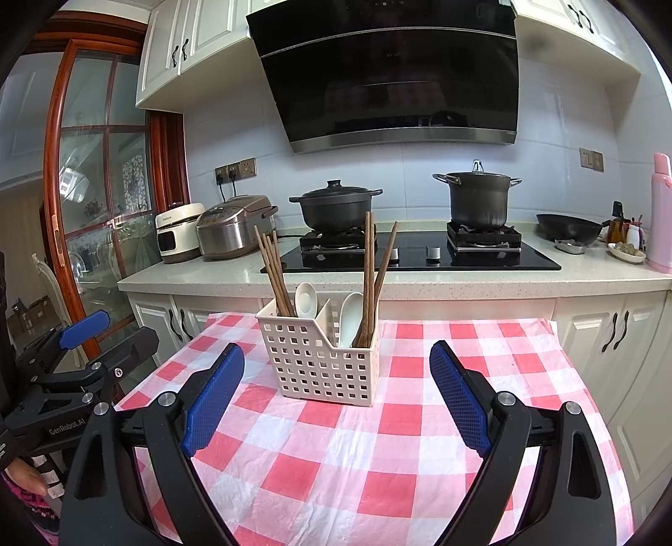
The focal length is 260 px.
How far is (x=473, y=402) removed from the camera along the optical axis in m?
0.071

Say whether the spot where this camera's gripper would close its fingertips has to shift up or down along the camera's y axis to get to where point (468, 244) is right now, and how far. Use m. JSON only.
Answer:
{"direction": "up", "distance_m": 0.132}

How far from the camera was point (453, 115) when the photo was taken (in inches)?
28.84

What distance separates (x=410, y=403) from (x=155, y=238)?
1651mm

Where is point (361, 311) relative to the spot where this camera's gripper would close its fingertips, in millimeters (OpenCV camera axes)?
(32, 10, 227)

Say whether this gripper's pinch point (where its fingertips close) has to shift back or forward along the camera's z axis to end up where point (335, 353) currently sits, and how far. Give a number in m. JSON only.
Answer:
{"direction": "forward", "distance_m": 0.180}

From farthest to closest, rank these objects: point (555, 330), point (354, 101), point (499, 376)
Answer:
point (354, 101)
point (555, 330)
point (499, 376)

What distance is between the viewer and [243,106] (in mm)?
1026

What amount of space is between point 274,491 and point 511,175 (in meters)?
1.229

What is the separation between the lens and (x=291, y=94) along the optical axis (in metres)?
0.772

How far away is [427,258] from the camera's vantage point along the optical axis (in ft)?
2.056

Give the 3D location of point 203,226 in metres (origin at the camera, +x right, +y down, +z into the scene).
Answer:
(-0.490, -0.188, 0.850)

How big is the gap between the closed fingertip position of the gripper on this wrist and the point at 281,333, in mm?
208

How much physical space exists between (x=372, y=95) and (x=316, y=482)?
102.3cm

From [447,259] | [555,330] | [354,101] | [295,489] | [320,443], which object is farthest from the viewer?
[354,101]

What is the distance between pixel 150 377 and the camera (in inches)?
16.18

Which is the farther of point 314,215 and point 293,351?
point 314,215

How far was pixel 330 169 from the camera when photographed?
105.4 cm

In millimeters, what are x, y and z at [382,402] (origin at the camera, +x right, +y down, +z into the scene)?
(65, 180, 342)

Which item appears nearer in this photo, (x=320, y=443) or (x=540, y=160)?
(x=320, y=443)

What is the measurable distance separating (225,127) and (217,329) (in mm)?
1071

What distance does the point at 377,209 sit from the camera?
106.4cm

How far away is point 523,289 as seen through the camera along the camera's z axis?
1.460 ft

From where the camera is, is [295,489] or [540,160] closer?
[295,489]

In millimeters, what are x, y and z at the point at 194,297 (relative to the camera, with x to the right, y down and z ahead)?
(-446, 63, 723)

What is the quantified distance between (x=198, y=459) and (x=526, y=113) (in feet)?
4.788

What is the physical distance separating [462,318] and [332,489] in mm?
435
